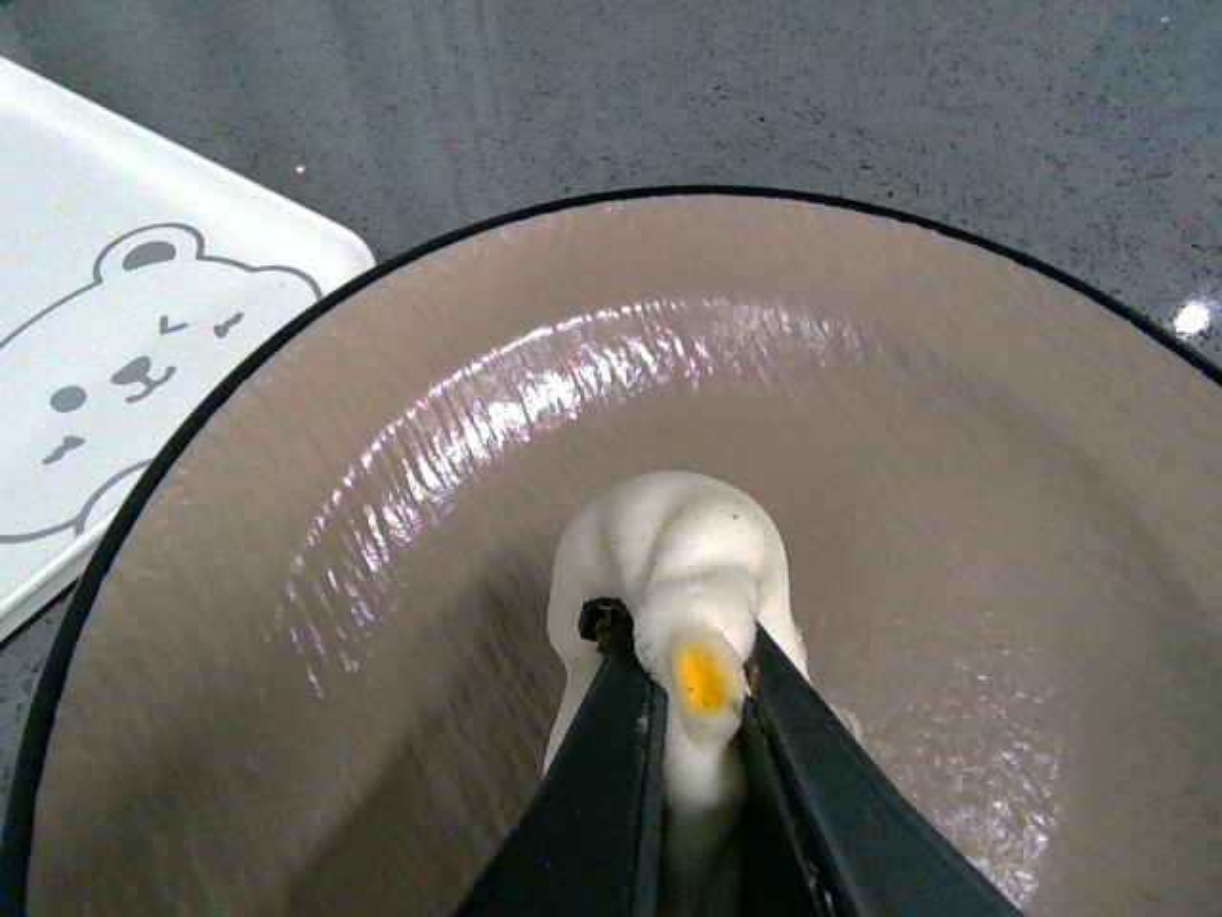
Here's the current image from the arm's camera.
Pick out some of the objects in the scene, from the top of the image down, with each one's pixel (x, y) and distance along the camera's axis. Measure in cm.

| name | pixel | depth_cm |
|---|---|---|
| white bear tray | [138, 270] | 25.4 |
| brown plate | [308, 665] | 13.5 |

